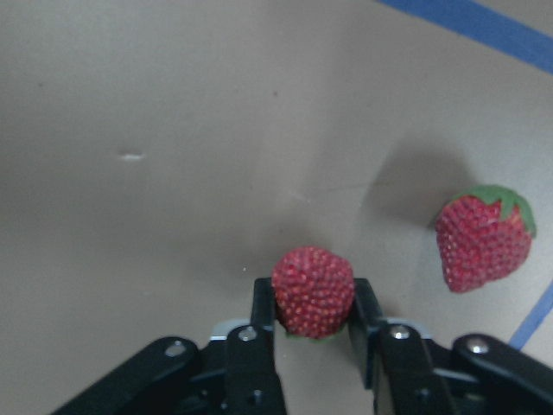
> Which is nearer to the camera, would you say: the point at (23, 384) or the point at (466, 118)?
The point at (466, 118)
> distance from camera to the point at (84, 27) (centimeters)?
11.3 cm
> How far from the point at (84, 27) is the point at (23, 384) (centimeters)?
14.3 cm
> Is the point at (406, 76) nearer to the camera than the point at (136, 299), or the other way round?
The point at (406, 76)
> distance camera the point at (123, 319)
I need it in centimeters.
15.7 cm
> Give me the range from the camera to the point at (275, 156). I need it in centimeters.
13.7 cm
